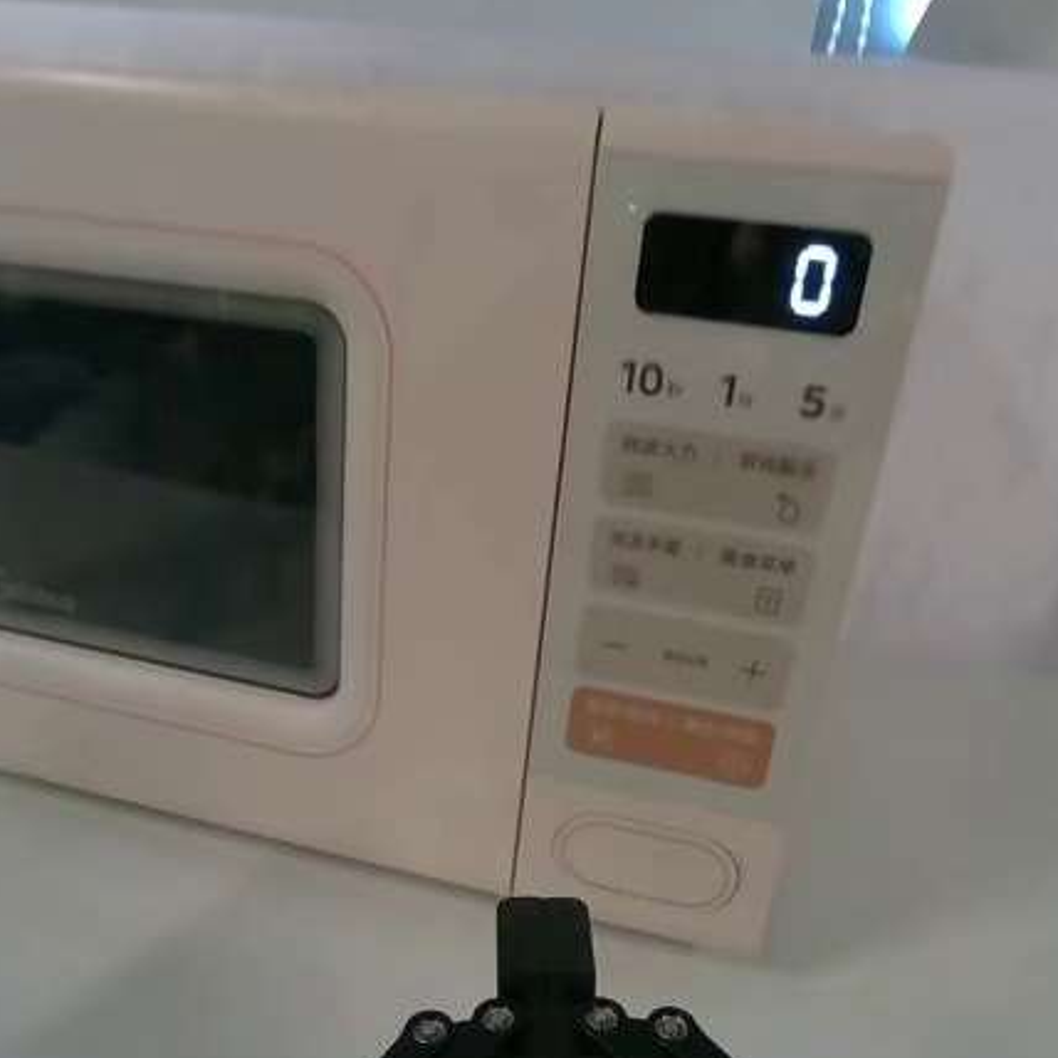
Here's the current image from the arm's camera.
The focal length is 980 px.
Give the depth of the button at x=611, y=854 relative to the camera. (Unit: centimetres) Number only. 30.4
Longest side of the button at x=611, y=854 — how long in centimetres? Number only. 5.7
